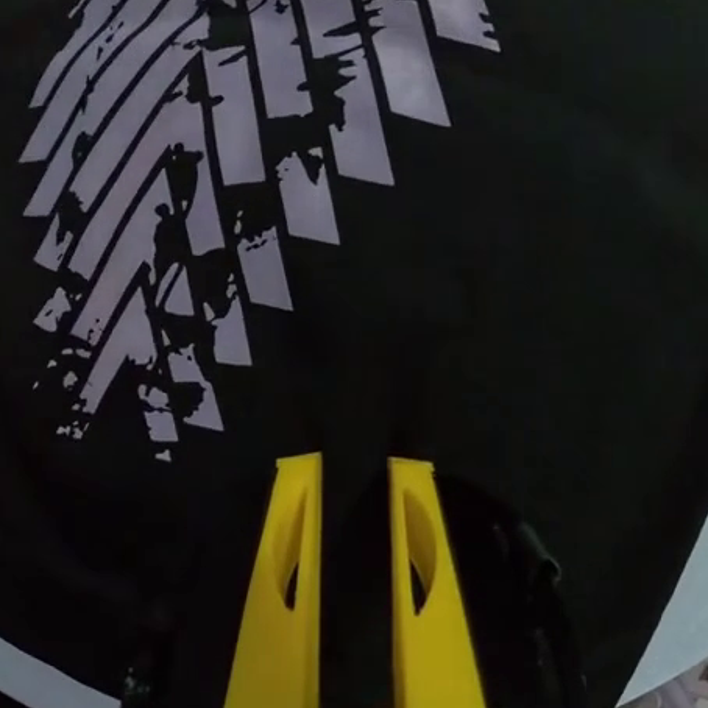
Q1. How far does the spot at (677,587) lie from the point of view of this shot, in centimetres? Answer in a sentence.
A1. From the lens, the spot at (677,587) is about 16.5 cm away.

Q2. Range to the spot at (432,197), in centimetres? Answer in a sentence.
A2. In camera coordinates, the spot at (432,197) has a depth of 16.8 cm.

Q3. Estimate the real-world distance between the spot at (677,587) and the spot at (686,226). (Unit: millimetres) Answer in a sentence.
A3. The direct distance between the spot at (677,587) and the spot at (686,226) works out to 177 mm.

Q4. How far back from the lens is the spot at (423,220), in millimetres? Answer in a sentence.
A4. The spot at (423,220) has a depth from the camera of 169 mm.

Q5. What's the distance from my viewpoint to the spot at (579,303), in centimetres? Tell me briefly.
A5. The spot at (579,303) sits 16.4 cm from the camera.

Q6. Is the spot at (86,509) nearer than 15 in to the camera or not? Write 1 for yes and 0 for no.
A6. 1

